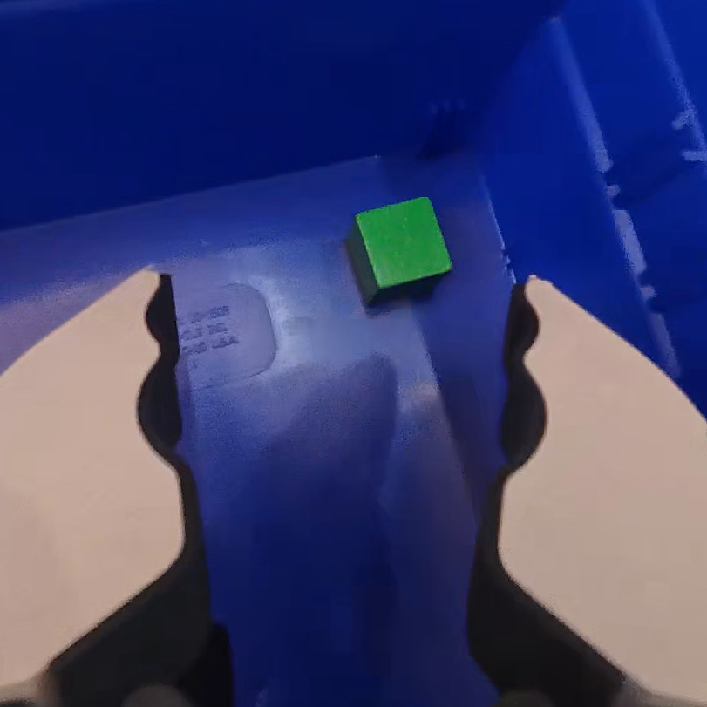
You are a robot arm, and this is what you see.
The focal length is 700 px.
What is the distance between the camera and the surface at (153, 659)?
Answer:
Approximately 7.1 centimetres.
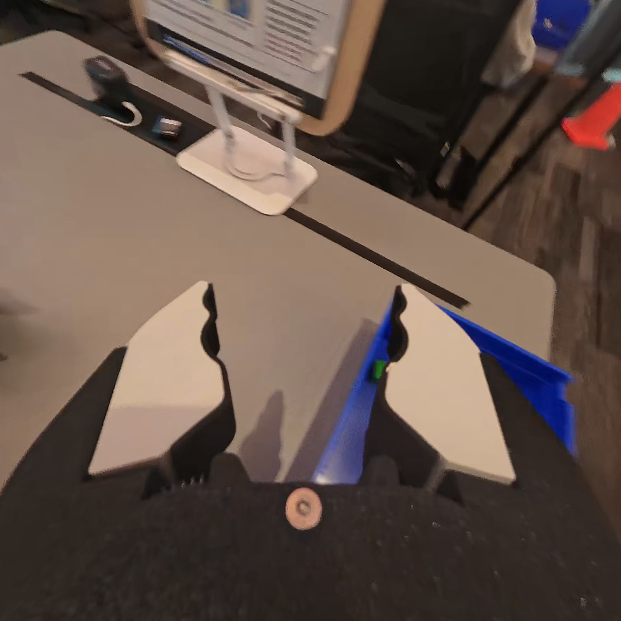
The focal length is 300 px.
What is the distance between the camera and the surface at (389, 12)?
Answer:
Approximately 85.7 centimetres.
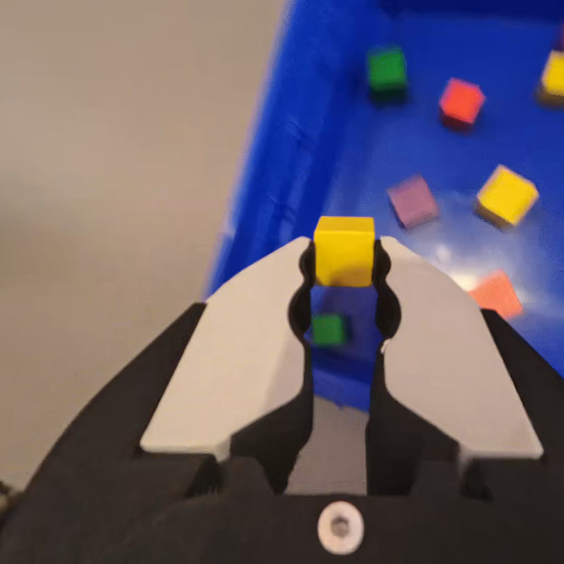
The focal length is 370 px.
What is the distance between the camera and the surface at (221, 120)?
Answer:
Approximately 32.0 centimetres.
